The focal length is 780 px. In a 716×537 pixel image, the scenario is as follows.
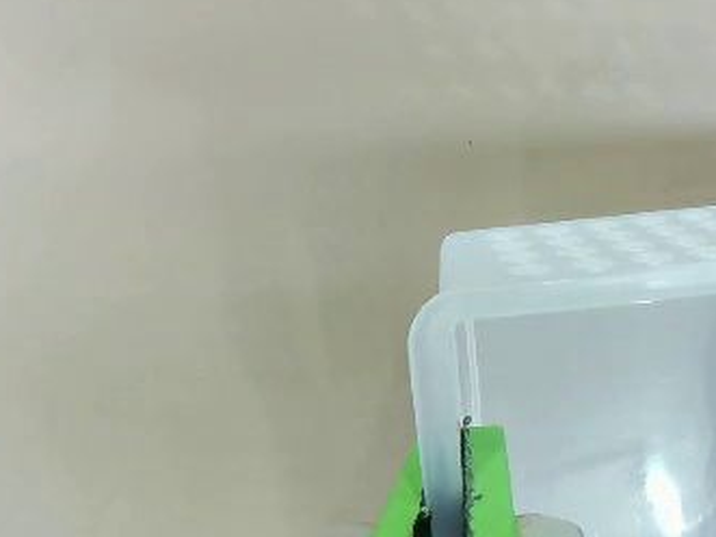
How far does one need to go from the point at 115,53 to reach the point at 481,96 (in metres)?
0.10

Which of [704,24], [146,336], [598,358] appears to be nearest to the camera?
[704,24]

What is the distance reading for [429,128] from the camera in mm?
205

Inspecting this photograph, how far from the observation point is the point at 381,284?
0.22 m

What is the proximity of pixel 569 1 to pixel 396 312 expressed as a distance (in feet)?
0.32

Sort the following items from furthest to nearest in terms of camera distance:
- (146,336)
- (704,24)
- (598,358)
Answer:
(146,336)
(598,358)
(704,24)

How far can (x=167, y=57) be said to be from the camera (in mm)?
207

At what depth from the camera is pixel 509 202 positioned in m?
0.21

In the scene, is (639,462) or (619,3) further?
(639,462)

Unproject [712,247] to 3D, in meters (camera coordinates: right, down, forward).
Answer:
(0.066, -0.003, 0.135)

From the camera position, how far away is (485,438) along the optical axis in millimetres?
133

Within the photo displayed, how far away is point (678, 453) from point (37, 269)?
206mm

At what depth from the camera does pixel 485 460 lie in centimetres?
12.7

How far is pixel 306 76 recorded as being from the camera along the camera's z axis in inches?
8.05

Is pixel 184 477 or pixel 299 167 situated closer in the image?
pixel 299 167

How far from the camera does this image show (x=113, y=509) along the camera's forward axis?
260mm

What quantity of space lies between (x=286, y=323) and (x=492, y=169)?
0.07 meters

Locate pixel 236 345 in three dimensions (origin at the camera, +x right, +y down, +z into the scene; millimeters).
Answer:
(-36, 23, 233)

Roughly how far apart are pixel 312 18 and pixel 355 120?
1.16 inches

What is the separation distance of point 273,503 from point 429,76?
14.5cm

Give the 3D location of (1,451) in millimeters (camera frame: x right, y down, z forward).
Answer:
(-129, 66, 259)

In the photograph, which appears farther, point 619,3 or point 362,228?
point 362,228

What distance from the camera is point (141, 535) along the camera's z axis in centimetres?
26.3
